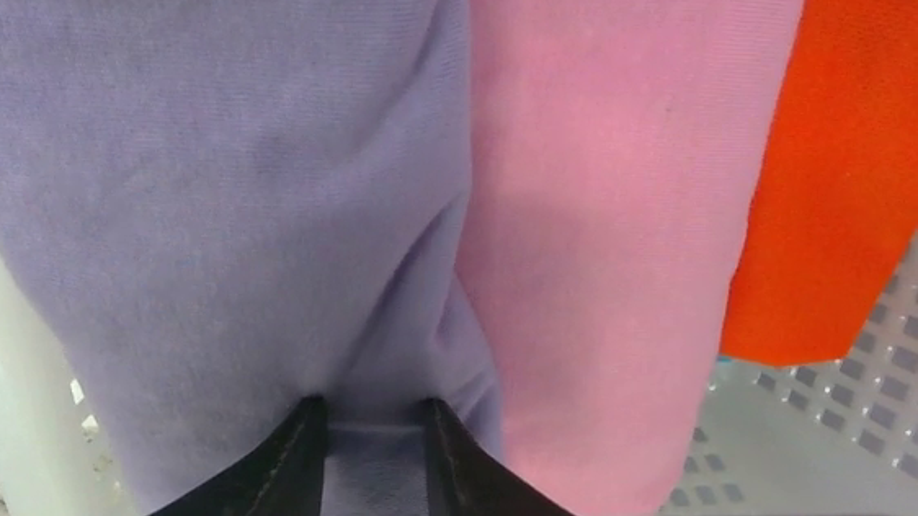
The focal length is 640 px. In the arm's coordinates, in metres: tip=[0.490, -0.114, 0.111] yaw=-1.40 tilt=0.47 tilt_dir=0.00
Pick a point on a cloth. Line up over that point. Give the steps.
Cloth: at (837, 200)
Spot straight below the gripper: (373, 414)
Error right in the image ≈ 0.127 m
Error up in the image ≈ 0.041 m
Image right, in the arm's axes = (cos(yaw), sin(yaw)) = (cos(-1.40), sin(-1.40)) = (0.170, -0.985)
Image up, in the arm's axes = (-sin(yaw), cos(yaw)) = (0.985, 0.170)
Move = error right * image right + error up * image up = 0.127 * (0.170, -0.985) + 0.041 * (0.985, 0.170) = (0.062, -0.118) m
Target = tip + move = (0.490, -0.114) + (0.062, -0.118) = (0.552, -0.232) m
Distance to move = sqrt(0.062^2 + (-0.118)^2) = 0.133 m
Lined up to begin with (within 0.02 m)? 0.133 >= 0.02, so no
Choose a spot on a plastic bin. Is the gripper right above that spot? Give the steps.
Plastic bin: at (799, 441)
Spot straight below the gripper: (373, 414)
Error right in the image ≈ 0.162 m
Error up in the image ≈ -0.056 m
Image right, in the arm's axes = (cos(yaw), sin(yaw)) = (cos(-1.40), sin(-1.40)) = (0.170, -0.985)
Image up, in the arm's axes = (-sin(yaw), cos(yaw)) = (0.985, 0.170)
Move = error right * image right + error up * image up = 0.162 * (0.170, -0.985) + (-0.056) * (0.985, 0.170) = (-0.028, -0.169) m
Target = tip + move = (0.490, -0.114) + (-0.028, -0.169) = (0.462, -0.283) m
Distance to move = sqrt((-0.028)^2 + (-0.169)^2) = 0.171 m
Lined up (within 0.02 m)? 0.171 >= 0.02, so no
